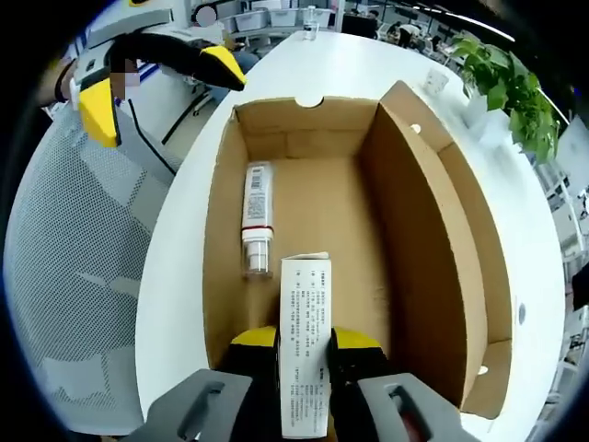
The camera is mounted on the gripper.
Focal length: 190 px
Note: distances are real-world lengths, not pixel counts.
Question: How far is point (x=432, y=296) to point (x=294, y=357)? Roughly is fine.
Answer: I get 11 cm.

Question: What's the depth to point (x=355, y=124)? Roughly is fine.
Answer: Estimated at 19 cm.

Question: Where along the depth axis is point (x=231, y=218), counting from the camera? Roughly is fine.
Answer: 15 cm.

